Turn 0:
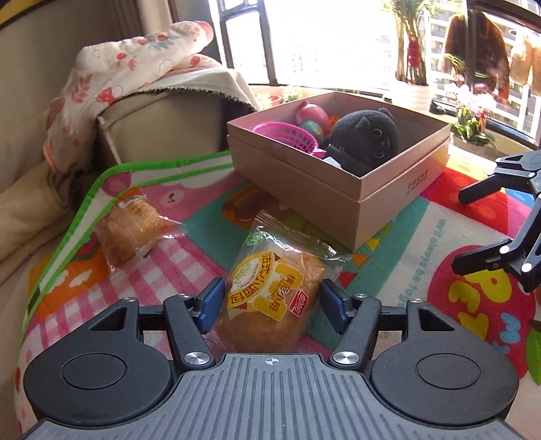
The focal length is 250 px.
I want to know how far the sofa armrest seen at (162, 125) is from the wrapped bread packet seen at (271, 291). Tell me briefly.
About 12.0 inches apart.
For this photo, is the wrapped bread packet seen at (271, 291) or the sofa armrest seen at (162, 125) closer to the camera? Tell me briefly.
Going with the wrapped bread packet.
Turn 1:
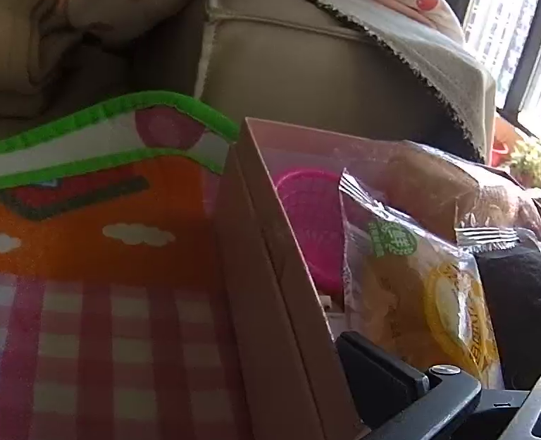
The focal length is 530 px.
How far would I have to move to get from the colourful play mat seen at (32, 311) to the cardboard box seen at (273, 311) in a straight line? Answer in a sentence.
I get 4.2 inches.
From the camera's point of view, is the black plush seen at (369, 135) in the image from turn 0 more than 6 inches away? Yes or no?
Yes.
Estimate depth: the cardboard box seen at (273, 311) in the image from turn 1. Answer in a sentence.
It's roughly 7.4 inches from the lens.
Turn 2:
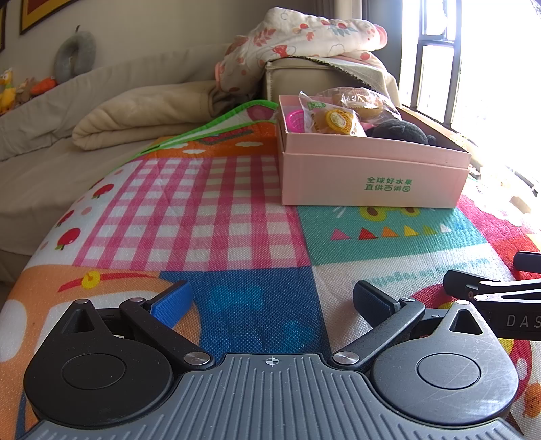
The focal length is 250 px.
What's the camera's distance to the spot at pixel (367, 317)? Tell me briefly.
4.5 inches or so.
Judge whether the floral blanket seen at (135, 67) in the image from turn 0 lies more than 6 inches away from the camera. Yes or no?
Yes.
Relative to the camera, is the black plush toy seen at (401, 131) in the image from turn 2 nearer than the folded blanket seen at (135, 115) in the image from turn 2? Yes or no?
Yes.
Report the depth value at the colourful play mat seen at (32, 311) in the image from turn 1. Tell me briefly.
Somewhere near 8.4 inches.
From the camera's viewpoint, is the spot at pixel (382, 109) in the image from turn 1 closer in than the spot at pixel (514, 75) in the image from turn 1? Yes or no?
Yes.
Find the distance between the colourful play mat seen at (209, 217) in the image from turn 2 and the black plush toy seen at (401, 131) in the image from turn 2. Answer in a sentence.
That's roughly 8.5 inches.
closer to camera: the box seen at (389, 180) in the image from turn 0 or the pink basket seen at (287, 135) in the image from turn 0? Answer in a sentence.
That's the box.
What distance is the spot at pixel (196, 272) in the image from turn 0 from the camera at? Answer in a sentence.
Its depth is about 8.1 inches.
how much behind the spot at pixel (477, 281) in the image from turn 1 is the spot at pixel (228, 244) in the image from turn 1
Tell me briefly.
by 2.9 inches
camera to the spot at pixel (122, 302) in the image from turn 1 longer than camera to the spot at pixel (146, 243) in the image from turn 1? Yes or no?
No.
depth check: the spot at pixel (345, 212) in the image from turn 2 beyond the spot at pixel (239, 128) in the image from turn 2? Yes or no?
No.
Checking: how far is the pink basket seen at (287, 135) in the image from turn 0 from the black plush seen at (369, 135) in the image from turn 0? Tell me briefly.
Best guess: 4.3 inches.
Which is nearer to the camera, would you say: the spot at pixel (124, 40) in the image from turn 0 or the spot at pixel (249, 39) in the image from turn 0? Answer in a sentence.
The spot at pixel (124, 40) in the image from turn 0 is in front.
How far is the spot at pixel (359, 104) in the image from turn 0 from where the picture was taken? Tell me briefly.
About 13.1 inches from the camera.
